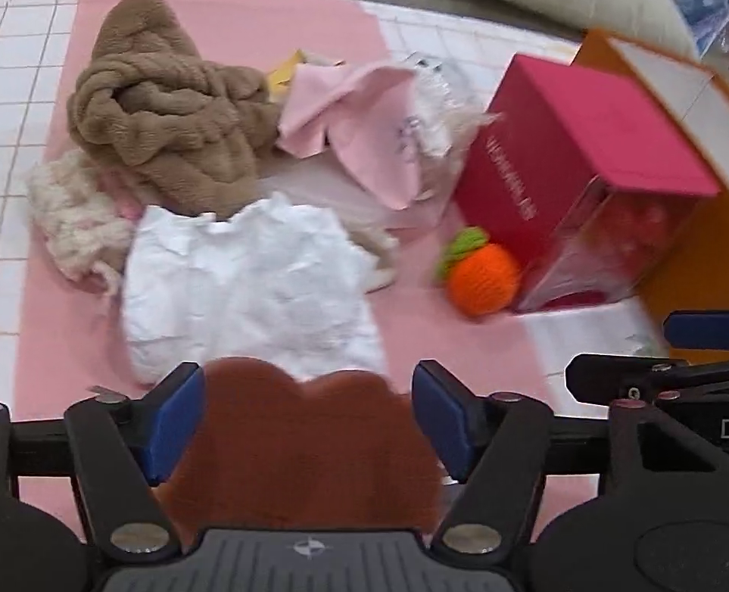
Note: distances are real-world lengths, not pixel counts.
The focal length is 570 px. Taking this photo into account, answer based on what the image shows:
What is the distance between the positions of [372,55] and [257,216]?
314 millimetres

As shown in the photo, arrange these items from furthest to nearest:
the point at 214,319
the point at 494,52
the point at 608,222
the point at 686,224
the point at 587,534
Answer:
the point at 494,52
the point at 686,224
the point at 608,222
the point at 214,319
the point at 587,534

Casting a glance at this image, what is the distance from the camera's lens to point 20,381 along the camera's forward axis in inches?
9.29

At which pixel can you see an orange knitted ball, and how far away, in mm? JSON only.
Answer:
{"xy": [484, 279], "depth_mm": 339}

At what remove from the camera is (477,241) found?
0.344 metres

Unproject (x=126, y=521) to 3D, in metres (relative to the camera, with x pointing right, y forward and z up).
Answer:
(-0.029, 0.063, -0.030)

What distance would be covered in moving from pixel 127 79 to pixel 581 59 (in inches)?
15.31

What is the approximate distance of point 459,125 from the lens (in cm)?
36.8

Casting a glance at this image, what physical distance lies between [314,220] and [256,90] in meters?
0.109

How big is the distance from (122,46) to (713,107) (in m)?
0.596

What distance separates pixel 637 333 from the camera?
1.272ft

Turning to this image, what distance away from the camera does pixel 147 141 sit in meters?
0.255

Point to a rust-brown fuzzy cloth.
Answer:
[306, 438]

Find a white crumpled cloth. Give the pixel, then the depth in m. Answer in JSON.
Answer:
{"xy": [246, 287], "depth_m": 0.251}

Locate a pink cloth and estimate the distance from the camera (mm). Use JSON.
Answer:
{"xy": [359, 120], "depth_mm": 363}

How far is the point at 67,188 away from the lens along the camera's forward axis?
0.287 metres

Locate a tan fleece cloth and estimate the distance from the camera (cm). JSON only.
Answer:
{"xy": [163, 113], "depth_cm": 26.0}

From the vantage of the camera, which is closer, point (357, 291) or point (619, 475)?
point (619, 475)

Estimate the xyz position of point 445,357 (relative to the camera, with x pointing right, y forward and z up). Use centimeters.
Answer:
(4.7, 32.4, -3.6)

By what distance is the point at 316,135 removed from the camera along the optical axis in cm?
34.2

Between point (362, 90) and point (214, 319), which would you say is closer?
point (214, 319)

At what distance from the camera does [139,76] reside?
253 mm
